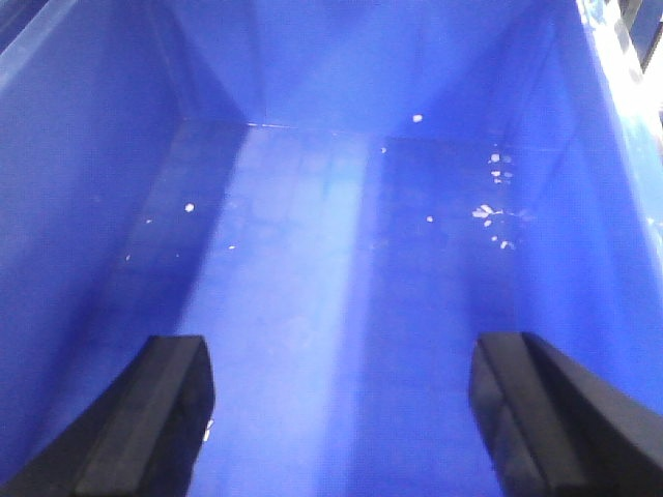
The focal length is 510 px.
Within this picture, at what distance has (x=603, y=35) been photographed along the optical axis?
0.31 meters

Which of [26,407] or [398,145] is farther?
[398,145]

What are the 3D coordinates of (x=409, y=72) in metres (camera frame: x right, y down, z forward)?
(0.066, -0.135, 0.440)

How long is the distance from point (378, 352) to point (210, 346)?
117 mm

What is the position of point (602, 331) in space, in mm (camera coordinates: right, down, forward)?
(132, 49, 256)

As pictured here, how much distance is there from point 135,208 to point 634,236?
35.4cm

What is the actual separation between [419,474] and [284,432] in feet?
0.28

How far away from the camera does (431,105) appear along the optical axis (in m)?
0.46

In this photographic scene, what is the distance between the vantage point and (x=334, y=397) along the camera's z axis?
0.34m

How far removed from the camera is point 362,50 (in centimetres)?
43.0

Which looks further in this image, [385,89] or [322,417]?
[385,89]

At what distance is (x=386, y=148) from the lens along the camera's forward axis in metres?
0.48

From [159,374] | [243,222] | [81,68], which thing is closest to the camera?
[159,374]

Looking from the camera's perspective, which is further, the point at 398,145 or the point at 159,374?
the point at 398,145

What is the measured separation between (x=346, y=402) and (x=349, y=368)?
0.92 inches

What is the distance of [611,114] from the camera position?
26.8cm

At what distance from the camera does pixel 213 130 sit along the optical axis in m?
0.50

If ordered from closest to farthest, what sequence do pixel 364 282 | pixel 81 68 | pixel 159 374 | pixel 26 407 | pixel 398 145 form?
pixel 159 374, pixel 26 407, pixel 81 68, pixel 364 282, pixel 398 145

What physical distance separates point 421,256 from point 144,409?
0.34m

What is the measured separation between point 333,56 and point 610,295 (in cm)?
29.0

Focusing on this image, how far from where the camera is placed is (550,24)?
37.6 cm

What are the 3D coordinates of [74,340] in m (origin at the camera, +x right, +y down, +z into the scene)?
(-0.177, 0.074, 0.359)

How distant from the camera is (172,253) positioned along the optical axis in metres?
0.41
